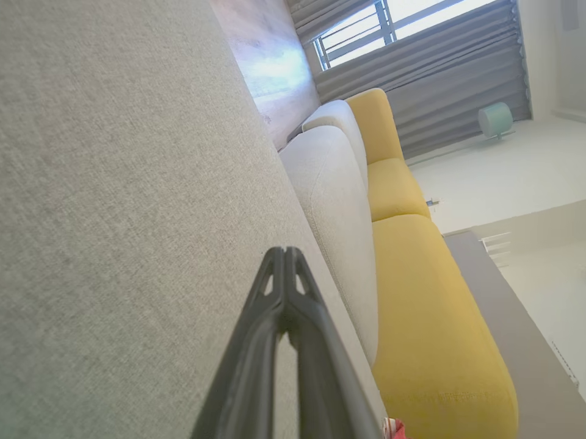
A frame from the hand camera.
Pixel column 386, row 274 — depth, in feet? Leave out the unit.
4.1
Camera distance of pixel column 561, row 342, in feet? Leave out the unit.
4.2
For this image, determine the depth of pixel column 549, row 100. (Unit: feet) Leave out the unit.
10.1
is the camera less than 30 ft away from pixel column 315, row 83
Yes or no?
yes
